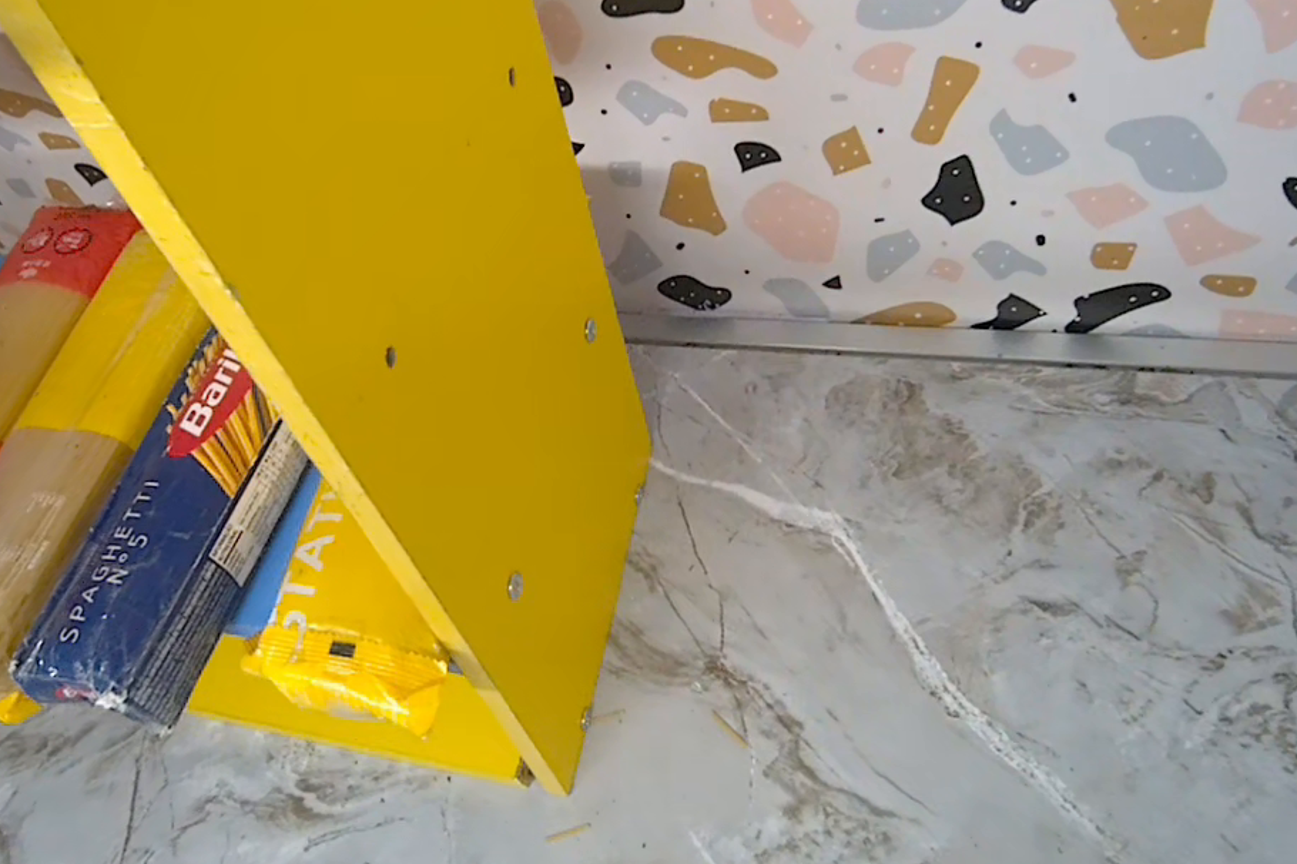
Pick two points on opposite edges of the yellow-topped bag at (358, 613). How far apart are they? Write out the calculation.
Actual span ≈ 6.7 cm
Edges: (283, 580), (443, 651)
Span in the image = √((443 - 283)² + (651 - 580)²) = 175 px
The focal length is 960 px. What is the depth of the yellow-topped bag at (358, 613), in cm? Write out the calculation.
Distance = focal length × actual span / span in the image = 960 × 6.7 / 175 = 36.8 cm
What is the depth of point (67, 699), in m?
0.375
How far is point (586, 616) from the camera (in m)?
0.480
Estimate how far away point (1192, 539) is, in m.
0.471
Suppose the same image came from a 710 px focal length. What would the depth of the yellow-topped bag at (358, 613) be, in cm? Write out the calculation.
Distance = focal length × actual span / span in the image = 710 × 6.7 / 175 = 27.2 cm
